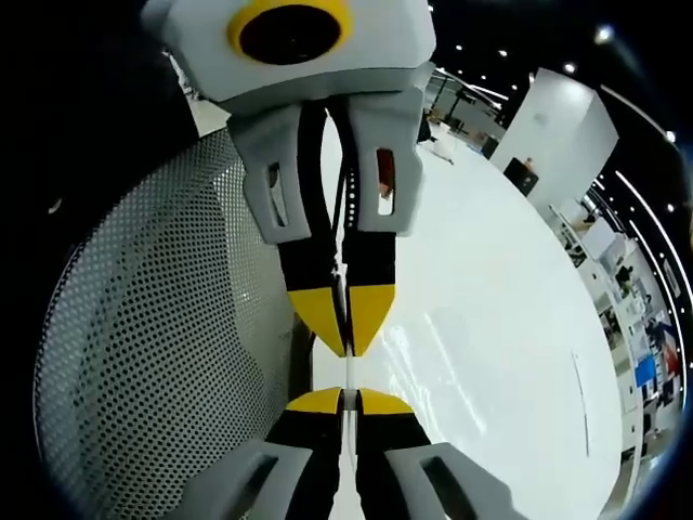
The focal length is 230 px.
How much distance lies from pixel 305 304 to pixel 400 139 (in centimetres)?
8.3

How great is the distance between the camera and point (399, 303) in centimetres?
26.2

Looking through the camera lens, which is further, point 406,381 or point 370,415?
point 406,381

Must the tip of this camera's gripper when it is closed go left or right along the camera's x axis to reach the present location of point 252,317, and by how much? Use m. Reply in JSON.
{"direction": "left", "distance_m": 0.095}

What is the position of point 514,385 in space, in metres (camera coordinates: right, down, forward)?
(0.237, 0.154, 0.232)

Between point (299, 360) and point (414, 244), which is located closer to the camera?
point (299, 360)

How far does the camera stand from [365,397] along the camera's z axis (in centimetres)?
9.5

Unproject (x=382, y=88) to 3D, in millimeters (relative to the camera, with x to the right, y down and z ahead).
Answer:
(13, -69, 62)

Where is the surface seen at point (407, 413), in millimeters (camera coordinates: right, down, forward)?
(24, 55, 78)

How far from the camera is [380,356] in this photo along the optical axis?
0.216 metres

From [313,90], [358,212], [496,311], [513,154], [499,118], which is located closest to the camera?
[313,90]

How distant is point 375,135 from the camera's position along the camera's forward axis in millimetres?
74

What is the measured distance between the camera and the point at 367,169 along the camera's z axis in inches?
3.21

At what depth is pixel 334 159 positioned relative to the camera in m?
0.444

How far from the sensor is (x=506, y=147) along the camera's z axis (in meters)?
1.966

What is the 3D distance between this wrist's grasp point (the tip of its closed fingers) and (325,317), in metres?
0.046

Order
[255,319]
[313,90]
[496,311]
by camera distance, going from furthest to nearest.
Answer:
1. [496,311]
2. [255,319]
3. [313,90]

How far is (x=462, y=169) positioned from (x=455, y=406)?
0.859 metres

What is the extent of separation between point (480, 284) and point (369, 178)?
331 millimetres

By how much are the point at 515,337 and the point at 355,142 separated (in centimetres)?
37.2

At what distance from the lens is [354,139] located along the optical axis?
0.076 metres

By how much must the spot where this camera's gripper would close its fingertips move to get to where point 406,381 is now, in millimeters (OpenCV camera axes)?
(48, 50, 78)

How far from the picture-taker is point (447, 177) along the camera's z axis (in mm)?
609

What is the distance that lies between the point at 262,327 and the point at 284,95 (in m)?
0.182

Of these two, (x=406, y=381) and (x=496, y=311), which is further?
(x=496, y=311)

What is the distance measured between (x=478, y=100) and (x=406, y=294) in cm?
581.8

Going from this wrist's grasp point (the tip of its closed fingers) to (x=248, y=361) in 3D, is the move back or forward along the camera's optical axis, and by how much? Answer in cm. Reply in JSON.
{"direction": "forward", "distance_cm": 4.1}
